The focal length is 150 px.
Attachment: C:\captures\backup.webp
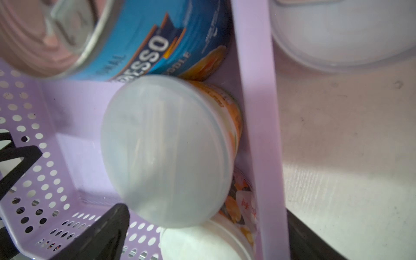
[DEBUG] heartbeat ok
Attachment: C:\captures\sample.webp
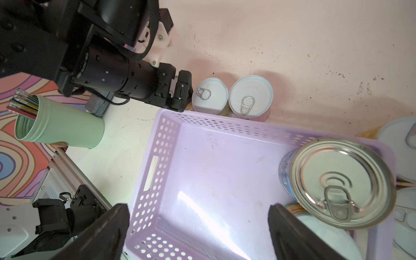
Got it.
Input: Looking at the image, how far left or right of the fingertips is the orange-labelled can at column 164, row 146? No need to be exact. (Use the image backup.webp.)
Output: Left by 2 cm
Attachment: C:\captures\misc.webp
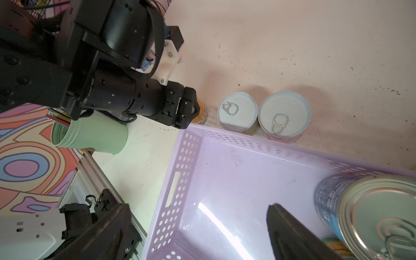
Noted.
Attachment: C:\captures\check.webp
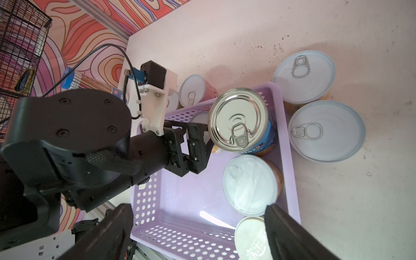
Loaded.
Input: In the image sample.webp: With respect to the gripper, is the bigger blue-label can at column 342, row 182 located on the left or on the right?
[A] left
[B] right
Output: [B]
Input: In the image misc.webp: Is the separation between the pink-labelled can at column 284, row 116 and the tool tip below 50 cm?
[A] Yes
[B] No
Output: [A]
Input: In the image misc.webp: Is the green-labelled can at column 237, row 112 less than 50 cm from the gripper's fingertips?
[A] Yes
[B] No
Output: [A]
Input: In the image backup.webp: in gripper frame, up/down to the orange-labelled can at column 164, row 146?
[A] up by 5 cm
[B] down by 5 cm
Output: [A]
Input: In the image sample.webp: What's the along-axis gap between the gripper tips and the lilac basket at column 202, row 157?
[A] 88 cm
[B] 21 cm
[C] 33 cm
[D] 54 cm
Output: [B]
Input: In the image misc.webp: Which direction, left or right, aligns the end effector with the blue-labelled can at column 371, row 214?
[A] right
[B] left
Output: [A]
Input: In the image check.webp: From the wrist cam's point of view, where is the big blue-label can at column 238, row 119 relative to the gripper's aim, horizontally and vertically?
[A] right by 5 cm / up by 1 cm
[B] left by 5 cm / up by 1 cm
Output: [A]
